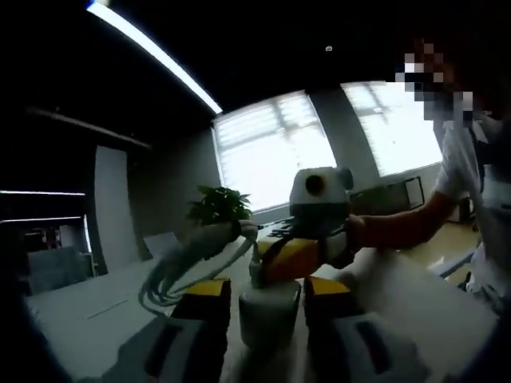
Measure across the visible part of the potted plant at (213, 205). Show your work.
Actual size ≈ 35.9 cm
Edge pixels: (191, 204), (249, 209)
Apparent size = √((249 - 191)² + (209 - 204)²) = 58 px
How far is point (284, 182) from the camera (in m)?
2.535
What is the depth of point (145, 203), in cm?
317.1
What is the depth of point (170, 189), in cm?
299.8
